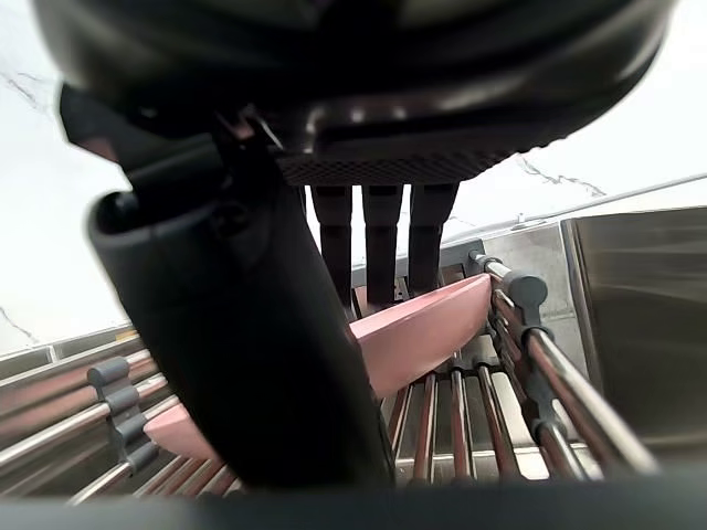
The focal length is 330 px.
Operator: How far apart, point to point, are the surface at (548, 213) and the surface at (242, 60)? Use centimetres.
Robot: 42.7 centimetres
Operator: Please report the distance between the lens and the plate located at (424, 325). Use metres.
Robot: 0.101 metres
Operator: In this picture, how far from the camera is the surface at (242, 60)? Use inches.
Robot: 1.7 inches
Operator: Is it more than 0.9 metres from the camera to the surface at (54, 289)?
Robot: No
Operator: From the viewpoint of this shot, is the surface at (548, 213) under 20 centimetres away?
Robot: No
